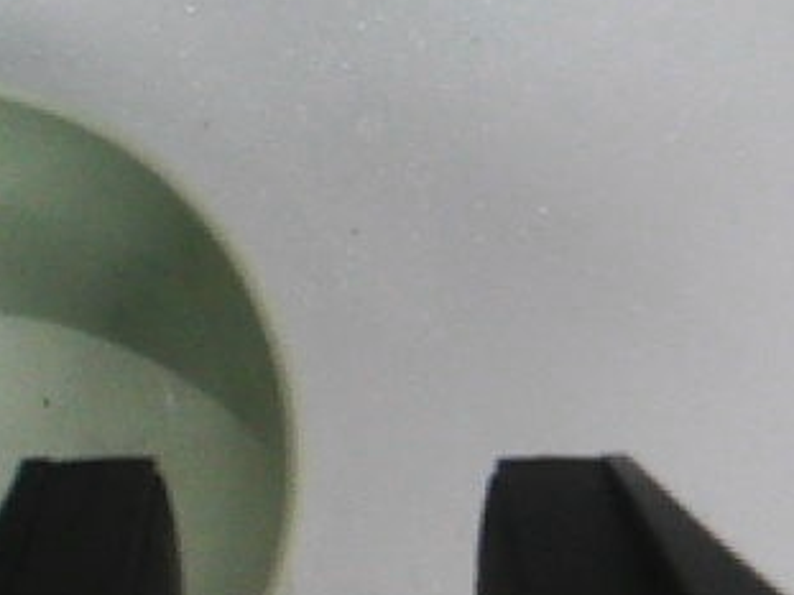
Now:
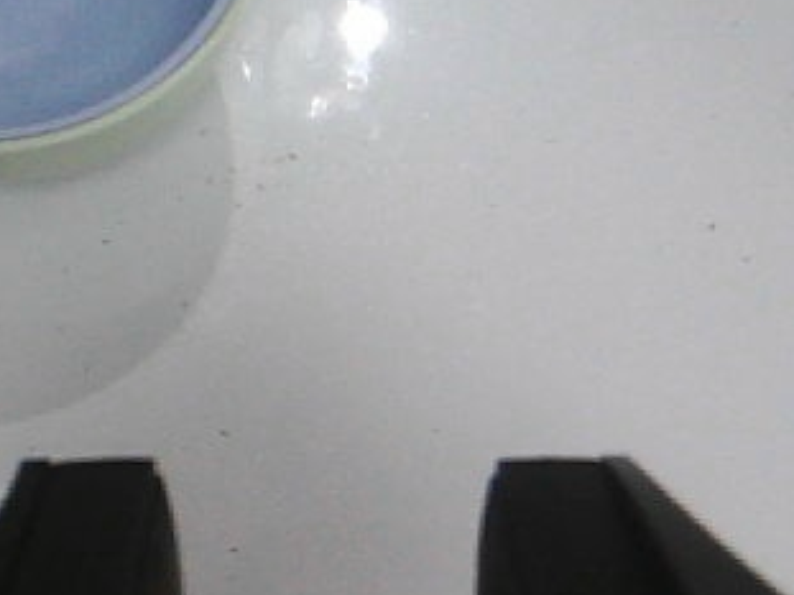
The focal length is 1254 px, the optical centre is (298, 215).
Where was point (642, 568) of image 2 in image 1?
on the gripper
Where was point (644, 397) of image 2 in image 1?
out of view
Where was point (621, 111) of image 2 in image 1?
out of view
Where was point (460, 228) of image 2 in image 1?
out of view
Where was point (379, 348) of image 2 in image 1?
out of view
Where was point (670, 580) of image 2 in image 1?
on the gripper
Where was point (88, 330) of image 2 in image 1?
out of view
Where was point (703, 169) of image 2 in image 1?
out of view
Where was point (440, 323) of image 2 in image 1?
out of view
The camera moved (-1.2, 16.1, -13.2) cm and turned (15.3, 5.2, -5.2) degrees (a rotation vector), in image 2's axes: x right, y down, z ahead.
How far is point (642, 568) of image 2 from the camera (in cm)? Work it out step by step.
Same point in image 1: it moves with the camera, so can't triangulate
Estimated depth: about 9.7 cm
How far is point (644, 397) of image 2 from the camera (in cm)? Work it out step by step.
Same point in image 1: out of view, so can't triangulate
Estimated depth: about 32.8 cm
